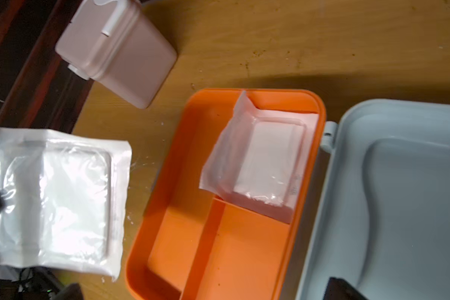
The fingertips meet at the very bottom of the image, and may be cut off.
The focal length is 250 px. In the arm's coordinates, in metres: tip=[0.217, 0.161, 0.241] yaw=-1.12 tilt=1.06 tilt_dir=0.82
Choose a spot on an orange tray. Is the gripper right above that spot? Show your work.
Orange tray: at (209, 255)
Going straight down, the gripper lands at: (286, 295)
Offset right in the picture ≈ -0.074 m
Offset up in the picture ≈ 0.031 m
Picture right, in the arm's axes = (cos(yaw), sin(yaw)) = (cos(-1.12), sin(-1.12)) = (0.436, -0.900)
Picture up, in the arm's axes = (-sin(yaw), cos(yaw)) = (0.900, 0.436)
Move = offset right · picture right + offset up · picture up = -0.074 · (0.436, -0.900) + 0.031 · (0.900, 0.436) = (-0.004, 0.080) m
Goal = tip + move = (0.217, 0.161) + (-0.004, 0.080) = (0.213, 0.241) m
Distance to move = √((-0.004)² + 0.080²) = 0.080 m
Lined up (within 0.02 m)? 0.080 ≥ 0.02, so no
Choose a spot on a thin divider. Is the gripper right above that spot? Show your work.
Thin divider: at (187, 299)
Going straight down, the gripper lands at: (286, 295)
Offset right in the picture ≈ -0.092 m
Offset up in the picture ≈ -0.004 m
Picture right, in the arm's axes = (cos(yaw), sin(yaw)) = (cos(-1.12), sin(-1.12)) = (0.436, -0.900)
Picture up, in the arm's axes = (-sin(yaw), cos(yaw)) = (0.900, 0.436)
Move = offset right · picture right + offset up · picture up = -0.092 · (0.436, -0.900) + (-0.004) · (0.900, 0.436) = (-0.044, 0.081) m
Goal = tip + move = (0.217, 0.161) + (-0.044, 0.081) = (0.173, 0.242) m
Distance to move = √((-0.044)² + 0.081²) = 0.092 m
Lined up (within 0.02 m)? 0.092 ≥ 0.02, so no
